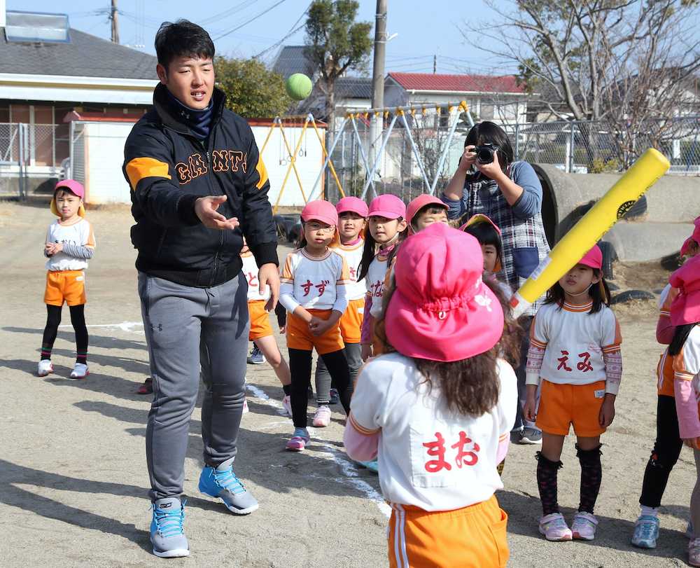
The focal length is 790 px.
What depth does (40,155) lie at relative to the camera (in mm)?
29516

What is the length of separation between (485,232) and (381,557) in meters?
1.90

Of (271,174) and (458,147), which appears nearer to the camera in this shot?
(458,147)

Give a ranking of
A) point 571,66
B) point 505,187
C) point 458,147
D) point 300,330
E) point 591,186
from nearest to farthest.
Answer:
1. point 505,187
2. point 300,330
3. point 591,186
4. point 458,147
5. point 571,66

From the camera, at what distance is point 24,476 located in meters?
4.54

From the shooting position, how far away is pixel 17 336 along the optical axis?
8555 mm

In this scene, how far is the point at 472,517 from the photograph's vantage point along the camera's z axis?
237 cm

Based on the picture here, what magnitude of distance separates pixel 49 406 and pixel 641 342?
584 cm

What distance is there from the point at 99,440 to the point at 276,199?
61.9ft

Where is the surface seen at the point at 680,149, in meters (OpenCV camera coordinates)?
(7.63, -3.11, 18.30)

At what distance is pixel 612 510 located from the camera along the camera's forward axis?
4191mm

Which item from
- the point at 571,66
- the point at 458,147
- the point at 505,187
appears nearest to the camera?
the point at 505,187

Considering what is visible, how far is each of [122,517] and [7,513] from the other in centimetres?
59

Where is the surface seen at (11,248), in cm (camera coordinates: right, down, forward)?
(-680, -72, 1591)

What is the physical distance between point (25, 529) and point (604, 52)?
19706mm

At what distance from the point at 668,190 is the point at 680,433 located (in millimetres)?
10622

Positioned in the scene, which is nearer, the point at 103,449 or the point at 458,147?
the point at 103,449

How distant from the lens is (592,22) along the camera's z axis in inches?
827

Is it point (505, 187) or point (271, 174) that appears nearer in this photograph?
point (505, 187)

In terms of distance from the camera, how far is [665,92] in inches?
704

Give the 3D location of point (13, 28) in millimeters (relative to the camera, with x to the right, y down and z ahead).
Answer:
(-14089, -10702, 33156)

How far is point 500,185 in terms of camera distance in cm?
447

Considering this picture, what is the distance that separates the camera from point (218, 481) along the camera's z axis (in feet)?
13.2
